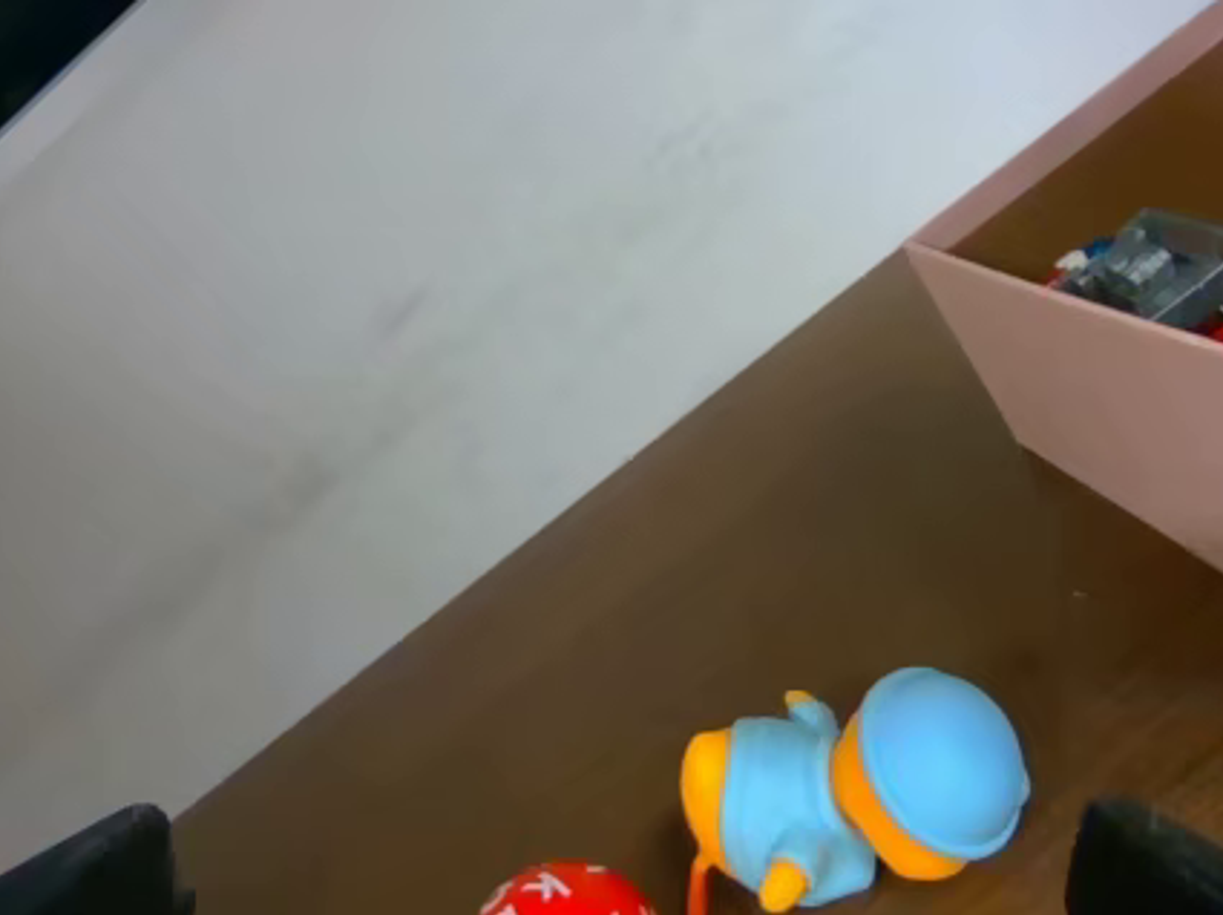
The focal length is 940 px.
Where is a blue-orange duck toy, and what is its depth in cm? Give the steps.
Position in the image: (815, 795)
Edges: (690, 822), (1019, 752)
Size in the image = √((1019 - 690)² + (822 - 752)²) = 336 px
Actual size ≈ 10.1 cm
Distance from the camera = focal length · actual size / size in the image = 940 · 10.1 / 336 = 28.3 cm
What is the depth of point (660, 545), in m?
0.526
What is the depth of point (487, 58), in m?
0.530
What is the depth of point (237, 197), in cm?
53.8
